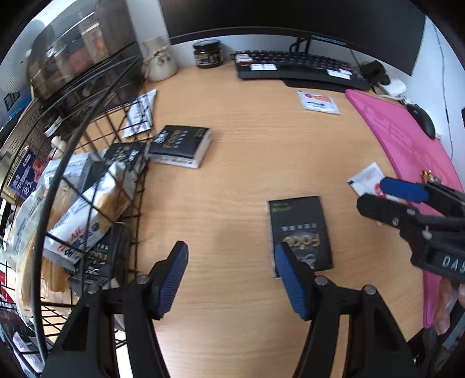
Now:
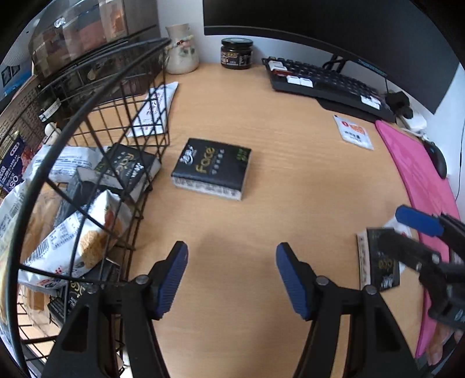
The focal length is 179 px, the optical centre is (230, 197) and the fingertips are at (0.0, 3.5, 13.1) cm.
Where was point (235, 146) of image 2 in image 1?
[198, 127]
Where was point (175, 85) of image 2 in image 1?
[154, 92]
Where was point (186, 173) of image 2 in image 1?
[158, 150]
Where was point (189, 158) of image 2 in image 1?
[161, 139]
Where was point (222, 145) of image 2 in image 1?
[189, 127]
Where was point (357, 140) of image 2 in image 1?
[321, 107]
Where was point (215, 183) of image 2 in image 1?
[177, 155]
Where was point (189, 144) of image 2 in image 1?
[164, 130]
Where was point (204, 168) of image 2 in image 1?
[169, 145]
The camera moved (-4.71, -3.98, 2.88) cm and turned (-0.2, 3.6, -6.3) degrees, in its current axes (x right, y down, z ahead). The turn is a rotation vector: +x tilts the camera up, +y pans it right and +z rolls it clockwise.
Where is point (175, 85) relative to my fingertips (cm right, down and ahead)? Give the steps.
Same point in image 1: (154, 92)
Lens distortion: too large to triangulate
Depth by eye ~ 24.9 cm
Right of the camera ~ -9.3 cm
Down from the camera ~ -18.9 cm
From the fingertips = (right, down, depth) - fingertips = (-9.3, -18.9, 24.9) - (0.0, 3.5, 13.1) = (-9.3, -22.4, 11.8) cm
Between the fingers? no
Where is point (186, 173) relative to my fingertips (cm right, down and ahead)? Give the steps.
Same point in image 1: (158, 150)
Lens distortion: too large to triangulate
Depth by eye ~ 14.6 cm
Right of the camera = (x - centre x) * depth / focal length = (186 - 230) * 14.6 / 179 = -3.6 cm
Down from the camera = (y - centre y) * depth / focal length = (173 - 197) * 14.6 / 179 = -2.0 cm
From the fingertips = (right, down, depth) - fingertips = (-3.6, -2.0, 14.6) - (0.0, 3.5, 13.1) = (-3.6, -5.5, 1.5) cm
Between the fingers? no
